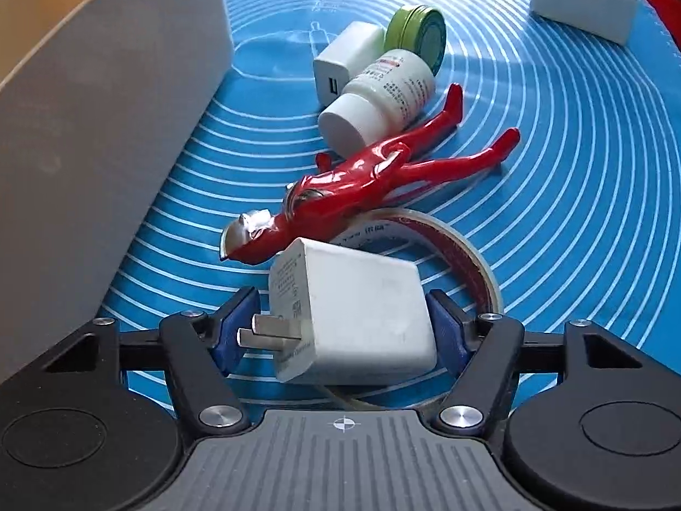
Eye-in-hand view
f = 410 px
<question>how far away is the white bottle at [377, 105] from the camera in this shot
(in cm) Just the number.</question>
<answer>19.5</answer>
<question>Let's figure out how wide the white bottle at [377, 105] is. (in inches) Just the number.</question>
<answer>1.4</answer>
